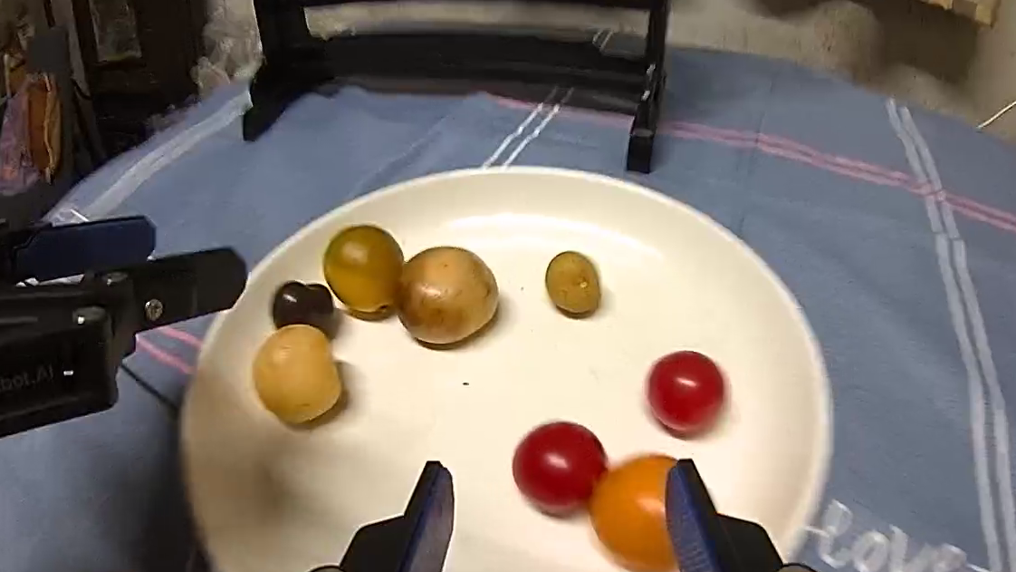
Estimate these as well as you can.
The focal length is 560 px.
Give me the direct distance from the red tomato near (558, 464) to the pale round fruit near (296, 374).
~4.2 inches

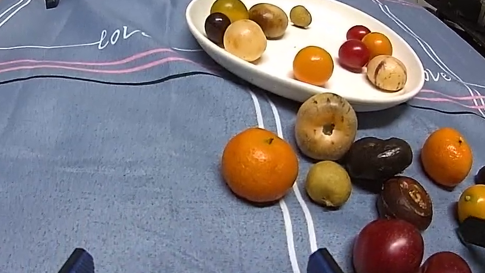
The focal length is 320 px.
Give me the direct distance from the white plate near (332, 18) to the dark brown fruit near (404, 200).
~11.6 inches

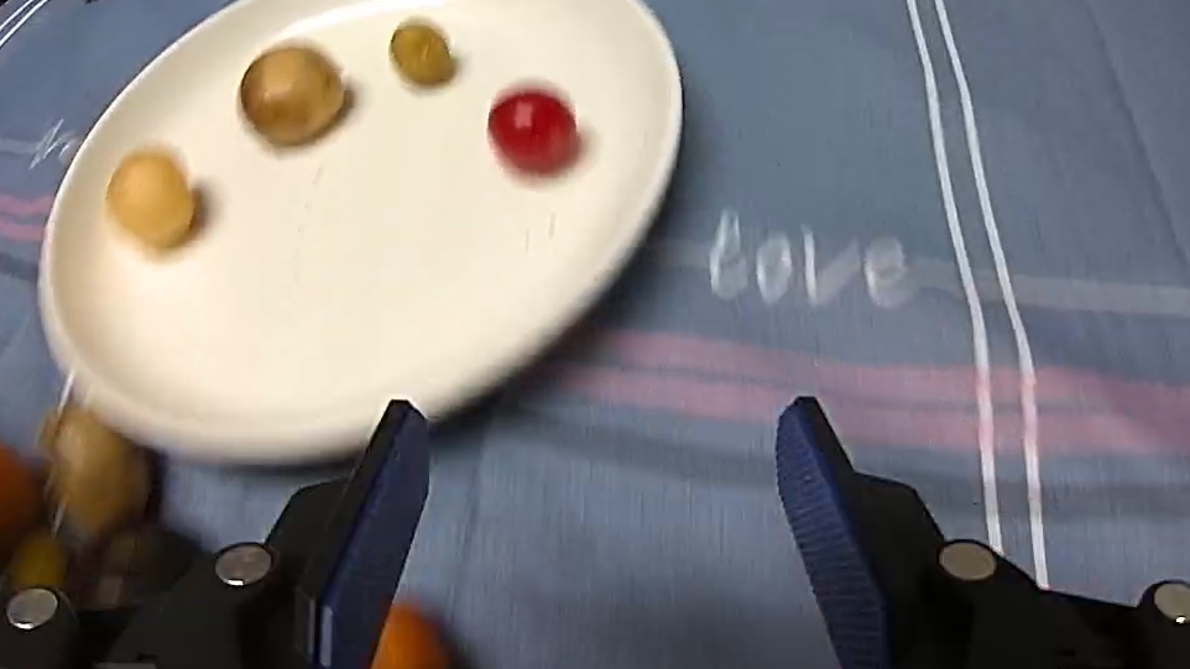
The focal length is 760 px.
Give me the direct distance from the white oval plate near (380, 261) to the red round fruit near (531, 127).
~2.8 inches

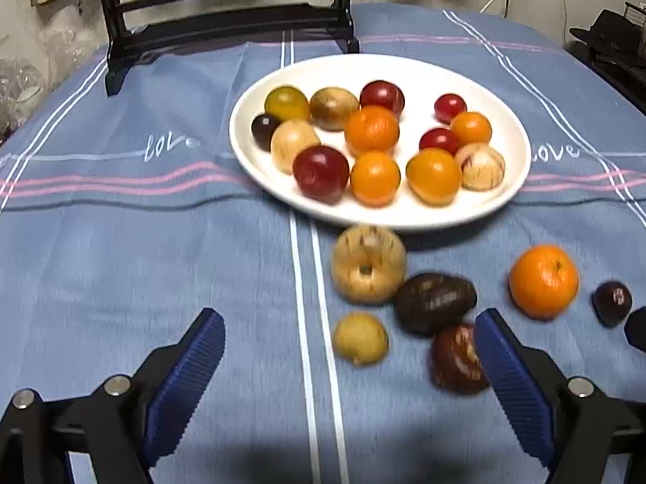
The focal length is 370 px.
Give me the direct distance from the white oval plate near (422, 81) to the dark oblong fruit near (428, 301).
~10.9 inches

